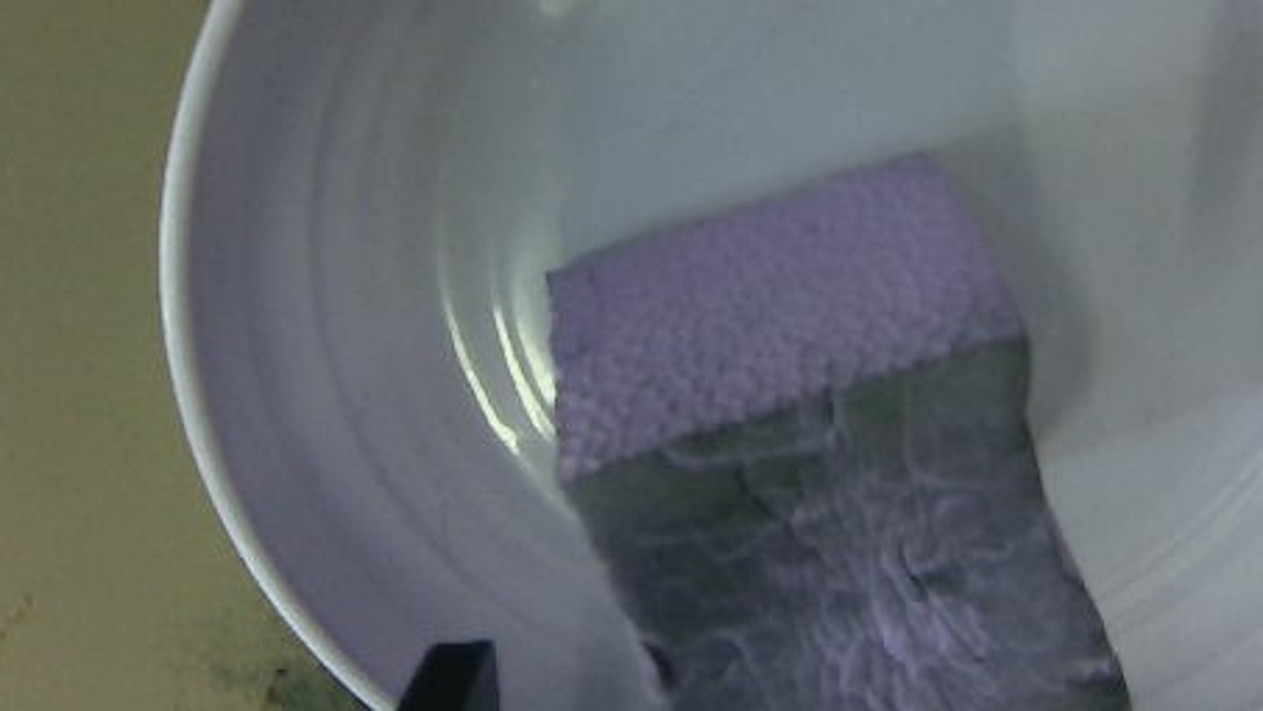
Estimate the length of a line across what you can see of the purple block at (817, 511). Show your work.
Actual span ~ 5.0 cm
Endpoints: (610, 578), (1030, 443)
Span in the image = sqrt((1030 - 610)**2 + (578 - 443)**2) = 441 px
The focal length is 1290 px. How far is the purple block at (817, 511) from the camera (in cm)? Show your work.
Depth = focal length * actual span / span in the image = 1290 * 5.0 / 441 = 14.6 cm
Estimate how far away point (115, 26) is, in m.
0.180
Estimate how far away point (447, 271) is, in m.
0.193
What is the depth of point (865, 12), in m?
0.187
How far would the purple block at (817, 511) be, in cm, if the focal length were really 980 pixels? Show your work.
Depth = focal length * actual span / span in the image = 980 * 5.0 / 441 = 11.1 cm
